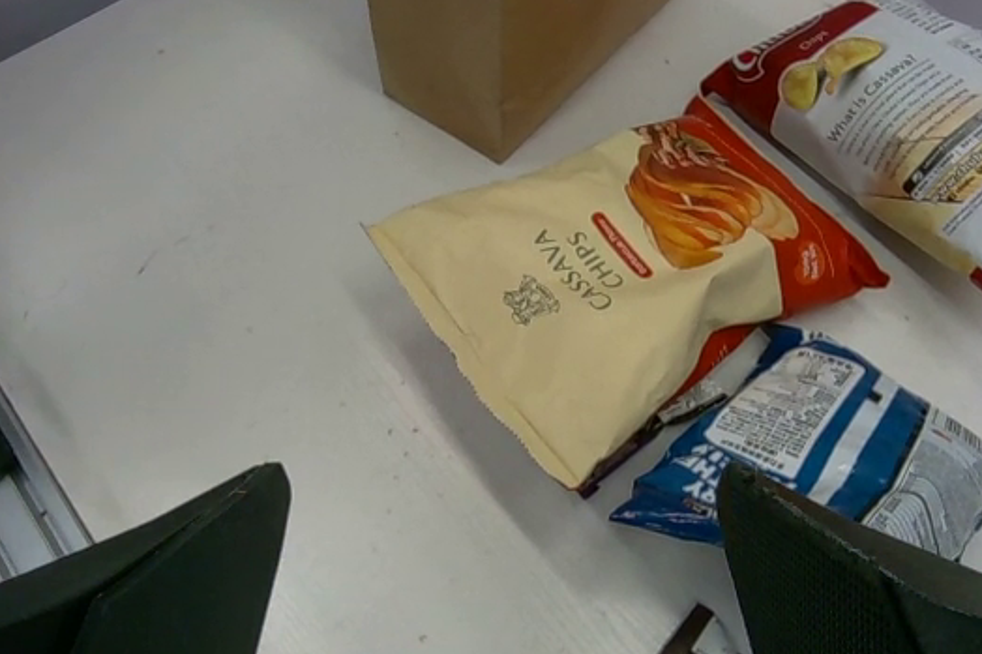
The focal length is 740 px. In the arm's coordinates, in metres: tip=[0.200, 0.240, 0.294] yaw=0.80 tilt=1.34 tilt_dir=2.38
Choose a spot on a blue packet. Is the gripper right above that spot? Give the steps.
Blue packet: at (816, 418)
Spot straight below the gripper: (519, 637)
Offset right in the image ≈ 0.154 m
Offset up in the image ≈ 0.098 m
Image right, in the arm's axes = (cos(yaw), sin(yaw)) = (cos(0.80), sin(0.80)) = (0.697, 0.717)
Image up, in the arm's axes = (-sin(yaw), cos(yaw)) = (-0.717, 0.697)
Move = offset right × image right + offset up × image up = 0.154 × (0.697, 0.717) + 0.098 × (-0.717, 0.697) = (0.037, 0.179) m
Target = tip + move = (0.200, 0.240) + (0.037, 0.179) = (0.237, 0.419) m
Length of the move = √(0.037² + 0.179²) = 0.183 m
Lined up (within 0.02 m)? 0.183 ≥ 0.02, so no
